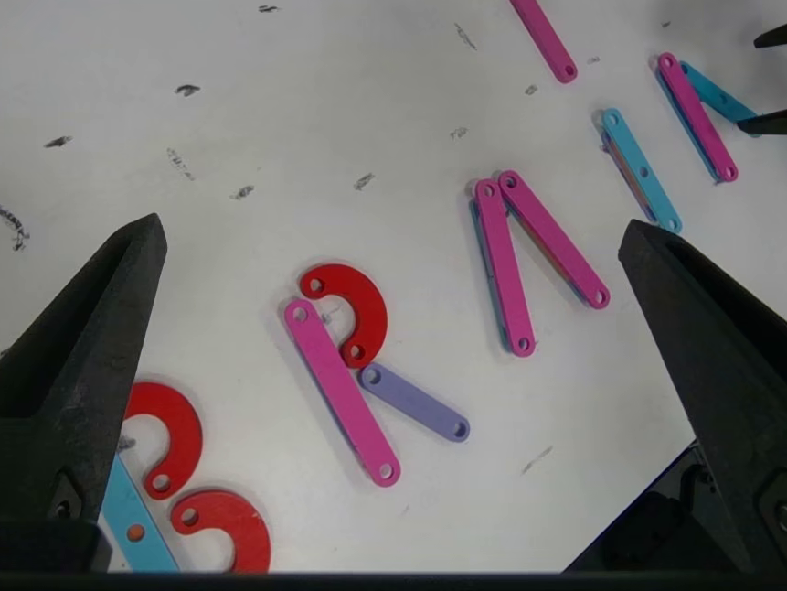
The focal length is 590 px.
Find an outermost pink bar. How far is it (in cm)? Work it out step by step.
Position in the image: (671, 75)
Edges: (661, 54), (731, 181)
Apparent span = sqrt((731 - 661)**2 + (181 - 54)**2) = 145 px
Physical span ~ 13.0 cm
Distance from the camera = focal length * physical span / apparent span = 590 * 13.0 / 145 = 52.9 cm
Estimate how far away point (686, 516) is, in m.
0.528
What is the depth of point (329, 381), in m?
0.368
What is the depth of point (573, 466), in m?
0.430
